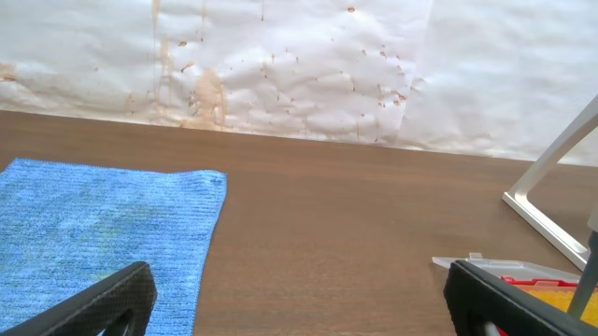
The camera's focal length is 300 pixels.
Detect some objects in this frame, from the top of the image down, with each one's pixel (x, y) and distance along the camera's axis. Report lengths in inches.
1. white metal stand: [558, 146], 16.4 in
2. blue cloth: [65, 228], 13.0 in

